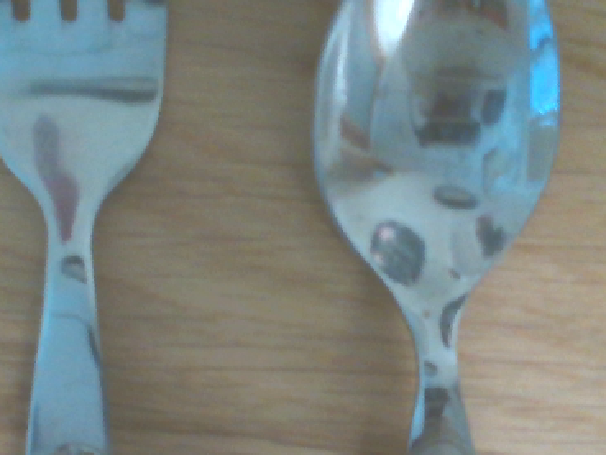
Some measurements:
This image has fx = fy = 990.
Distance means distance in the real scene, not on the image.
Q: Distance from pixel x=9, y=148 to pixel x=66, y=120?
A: That's roughly 1cm.
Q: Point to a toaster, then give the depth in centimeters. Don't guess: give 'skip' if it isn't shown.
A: skip
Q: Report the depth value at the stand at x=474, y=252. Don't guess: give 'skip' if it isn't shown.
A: skip
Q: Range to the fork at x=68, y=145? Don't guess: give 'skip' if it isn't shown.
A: The depth is 14cm.
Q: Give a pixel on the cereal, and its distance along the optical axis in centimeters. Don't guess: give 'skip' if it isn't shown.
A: skip
